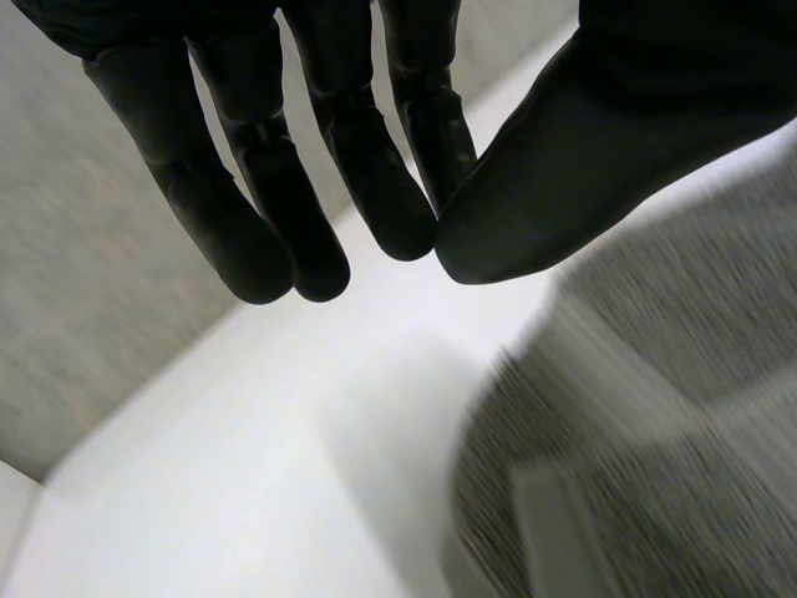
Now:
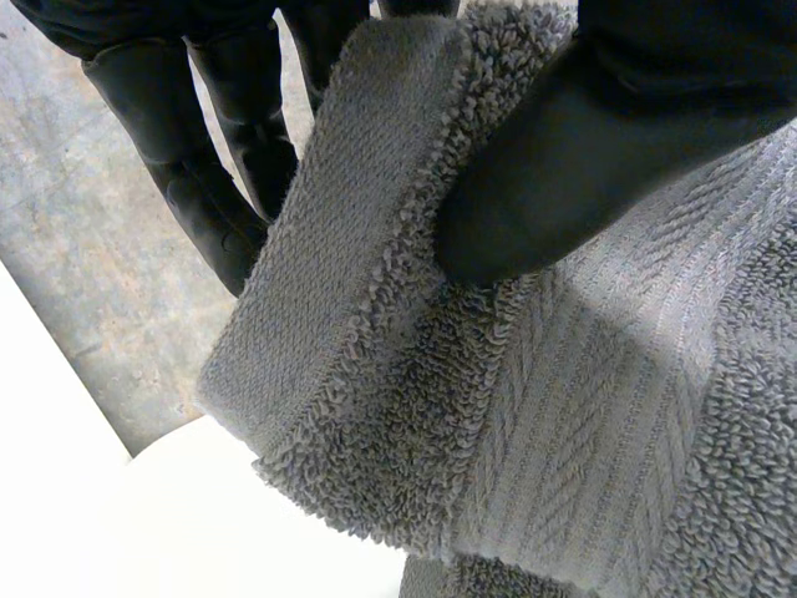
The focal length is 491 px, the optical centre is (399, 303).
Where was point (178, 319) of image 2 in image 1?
[41, 333]
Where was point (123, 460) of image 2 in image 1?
[33, 490]
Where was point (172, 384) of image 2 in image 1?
[60, 400]
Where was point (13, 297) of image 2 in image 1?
out of view
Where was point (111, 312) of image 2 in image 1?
out of view
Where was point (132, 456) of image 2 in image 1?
[40, 481]
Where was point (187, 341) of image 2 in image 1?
[60, 353]
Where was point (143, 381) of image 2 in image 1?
[26, 407]
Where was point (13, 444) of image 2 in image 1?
out of view
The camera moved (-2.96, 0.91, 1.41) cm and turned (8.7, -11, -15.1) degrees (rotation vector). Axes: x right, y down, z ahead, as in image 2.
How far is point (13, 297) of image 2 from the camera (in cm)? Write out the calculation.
Match in image 1: out of view, so can't triangulate
Estimated depth ≈ 52.5 cm
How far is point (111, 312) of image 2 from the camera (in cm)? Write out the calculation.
Match in image 1: out of view, so can't triangulate
Estimated depth ≈ 57.8 cm
